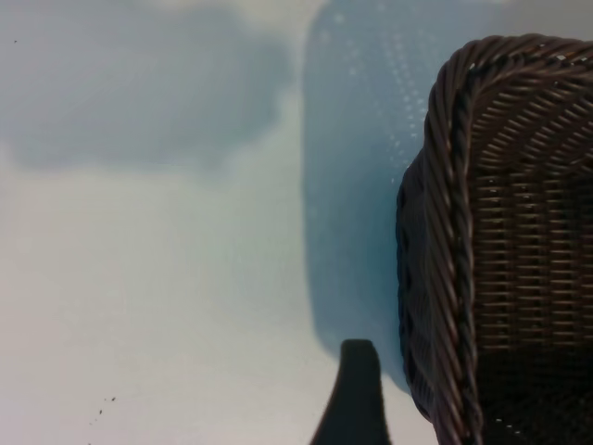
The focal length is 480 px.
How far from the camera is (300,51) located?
23.6cm

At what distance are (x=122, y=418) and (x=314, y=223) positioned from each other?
128 millimetres

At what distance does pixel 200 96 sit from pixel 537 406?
0.739ft

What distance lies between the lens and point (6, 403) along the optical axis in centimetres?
21.5

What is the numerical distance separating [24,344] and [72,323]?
0.070ft

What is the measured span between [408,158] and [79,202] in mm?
160

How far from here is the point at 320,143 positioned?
238 mm

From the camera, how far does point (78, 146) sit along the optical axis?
22.0 centimetres

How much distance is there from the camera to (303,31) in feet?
0.776

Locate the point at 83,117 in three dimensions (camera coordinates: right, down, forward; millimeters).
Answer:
(-100, -42, 220)

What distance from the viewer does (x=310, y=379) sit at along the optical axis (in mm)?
240

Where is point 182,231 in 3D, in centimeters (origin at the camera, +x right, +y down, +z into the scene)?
(-5.7, 1.0, 22.8)

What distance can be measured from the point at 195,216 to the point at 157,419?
3.82 inches

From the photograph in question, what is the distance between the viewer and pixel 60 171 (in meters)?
0.219

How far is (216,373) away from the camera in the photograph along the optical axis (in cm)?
23.2

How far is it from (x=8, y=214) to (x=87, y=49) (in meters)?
0.082

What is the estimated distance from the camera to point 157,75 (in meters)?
0.225

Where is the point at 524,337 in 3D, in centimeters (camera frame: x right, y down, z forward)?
(11.3, 6.5, 24.5)
